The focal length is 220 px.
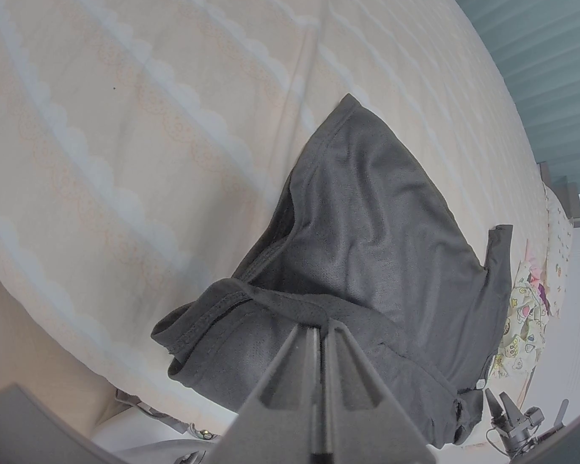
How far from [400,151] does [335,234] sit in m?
0.114

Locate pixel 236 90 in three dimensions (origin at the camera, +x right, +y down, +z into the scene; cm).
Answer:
(-4.3, -10.6, 14.7)

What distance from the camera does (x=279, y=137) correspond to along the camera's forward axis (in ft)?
0.521

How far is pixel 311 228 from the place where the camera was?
6.52 inches

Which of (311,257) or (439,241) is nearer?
(311,257)

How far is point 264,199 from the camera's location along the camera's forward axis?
0.511ft

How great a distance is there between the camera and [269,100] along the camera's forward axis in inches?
6.17

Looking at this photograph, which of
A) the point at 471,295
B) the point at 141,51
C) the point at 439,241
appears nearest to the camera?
the point at 141,51

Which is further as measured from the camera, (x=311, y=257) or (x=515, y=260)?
(x=515, y=260)

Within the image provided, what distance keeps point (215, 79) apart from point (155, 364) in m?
0.204

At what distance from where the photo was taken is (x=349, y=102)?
0.177 metres

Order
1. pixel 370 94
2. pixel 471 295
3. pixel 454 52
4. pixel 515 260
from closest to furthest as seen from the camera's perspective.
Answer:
pixel 370 94 → pixel 471 295 → pixel 454 52 → pixel 515 260

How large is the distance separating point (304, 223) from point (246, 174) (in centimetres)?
5.6

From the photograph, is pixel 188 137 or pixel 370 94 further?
pixel 370 94

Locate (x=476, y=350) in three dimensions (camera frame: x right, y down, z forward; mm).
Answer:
(326, 226, 289)

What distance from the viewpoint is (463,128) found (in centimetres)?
29.1

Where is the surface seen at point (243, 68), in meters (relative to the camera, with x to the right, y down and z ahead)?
(-0.041, -0.129, 0.148)

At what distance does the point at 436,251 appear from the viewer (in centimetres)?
23.0

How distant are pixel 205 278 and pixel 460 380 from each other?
0.425 metres

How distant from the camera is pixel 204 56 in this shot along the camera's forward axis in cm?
13.6

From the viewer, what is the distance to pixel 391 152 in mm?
190

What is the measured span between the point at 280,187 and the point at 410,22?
42.0 cm

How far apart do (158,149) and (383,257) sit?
20.0cm
